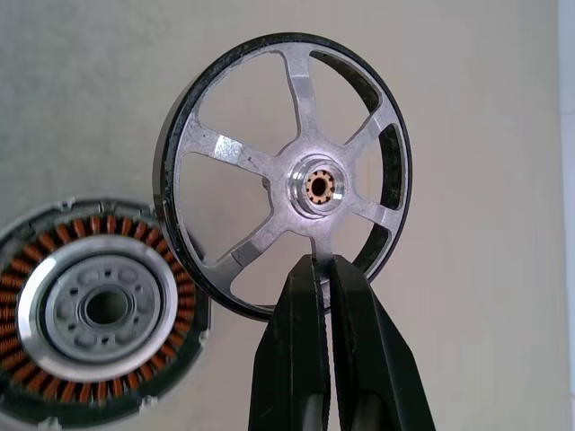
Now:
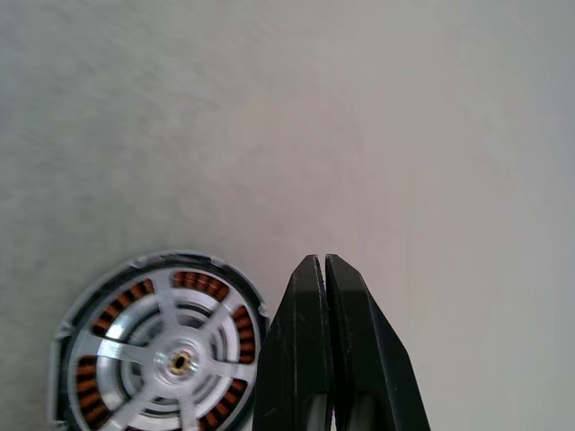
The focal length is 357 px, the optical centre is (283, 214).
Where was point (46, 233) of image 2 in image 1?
out of view
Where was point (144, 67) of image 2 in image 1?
out of view
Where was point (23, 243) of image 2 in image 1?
out of view
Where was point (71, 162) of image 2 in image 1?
out of view
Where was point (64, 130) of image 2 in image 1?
out of view
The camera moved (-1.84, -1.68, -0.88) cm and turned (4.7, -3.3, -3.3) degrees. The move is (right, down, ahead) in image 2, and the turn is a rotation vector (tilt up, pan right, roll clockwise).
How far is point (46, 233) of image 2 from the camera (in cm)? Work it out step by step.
Match in image 1: out of view, so can't triangulate
Depth by eye ≈ 15.1 cm
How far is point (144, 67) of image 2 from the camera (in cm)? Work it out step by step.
Match in image 1: out of view, so can't triangulate
Depth by eye ≈ 18.6 cm
